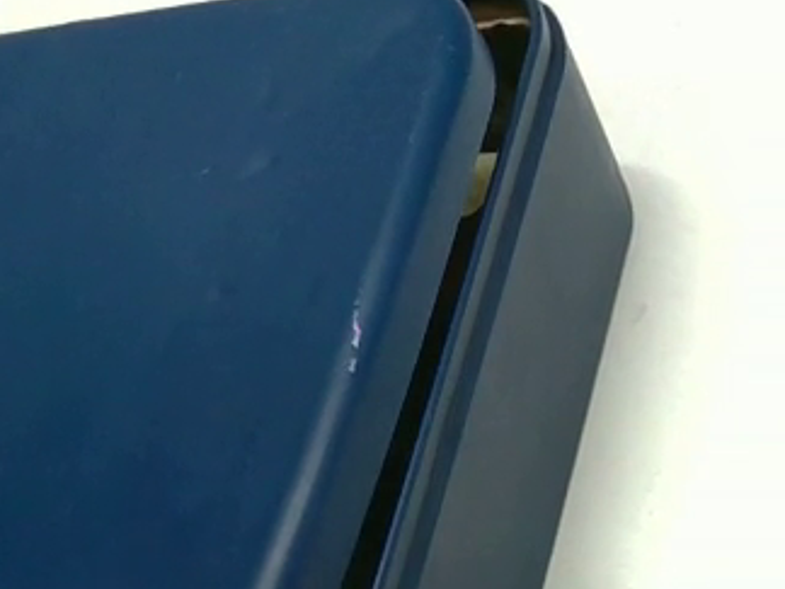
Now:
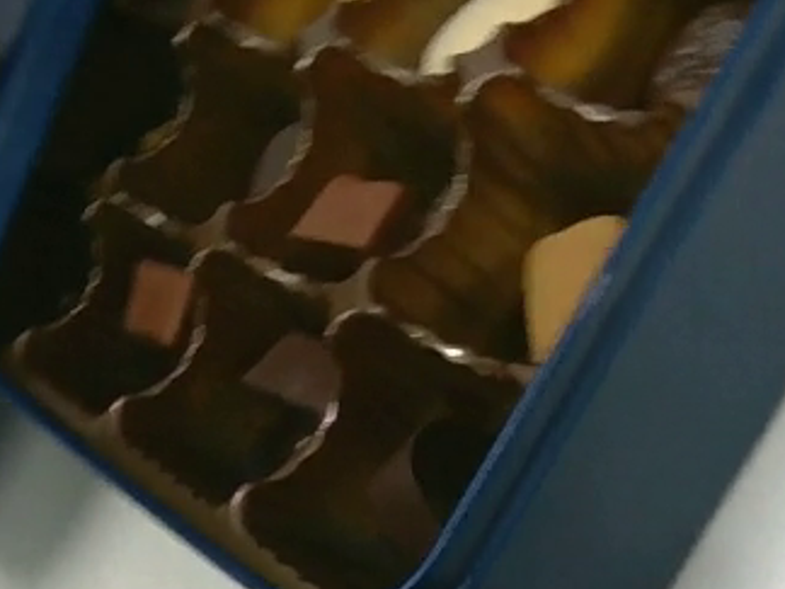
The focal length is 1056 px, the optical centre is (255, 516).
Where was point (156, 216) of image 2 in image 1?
moved
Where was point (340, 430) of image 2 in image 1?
moved
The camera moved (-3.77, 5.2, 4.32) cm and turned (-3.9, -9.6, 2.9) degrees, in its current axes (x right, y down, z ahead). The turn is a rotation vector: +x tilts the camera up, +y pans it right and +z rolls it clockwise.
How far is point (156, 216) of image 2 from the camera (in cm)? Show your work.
Match in image 1: it moved, so can't triangulate
Estimated depth ≈ 22.2 cm
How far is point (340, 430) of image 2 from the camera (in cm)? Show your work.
Match in image 1: it moved, so can't triangulate
Estimated depth ≈ 18.3 cm
